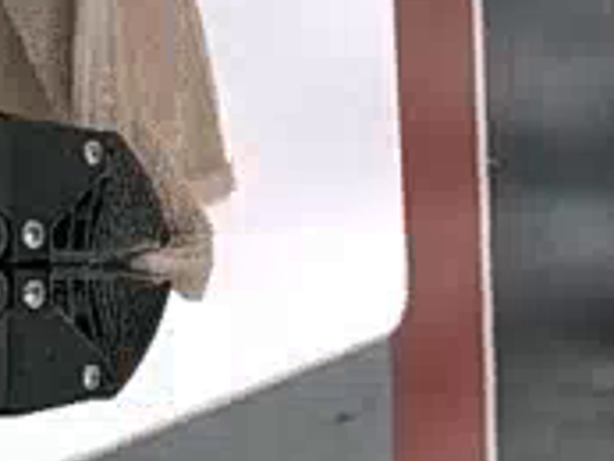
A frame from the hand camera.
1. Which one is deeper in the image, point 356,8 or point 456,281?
point 456,281
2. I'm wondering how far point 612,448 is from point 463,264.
324 centimetres
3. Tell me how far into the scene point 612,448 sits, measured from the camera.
530 centimetres
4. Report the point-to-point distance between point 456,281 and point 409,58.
85 centimetres
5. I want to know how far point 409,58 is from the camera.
251 centimetres
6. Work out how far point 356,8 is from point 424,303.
210 centimetres
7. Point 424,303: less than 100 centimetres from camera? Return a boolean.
false
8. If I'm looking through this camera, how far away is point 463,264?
290 centimetres
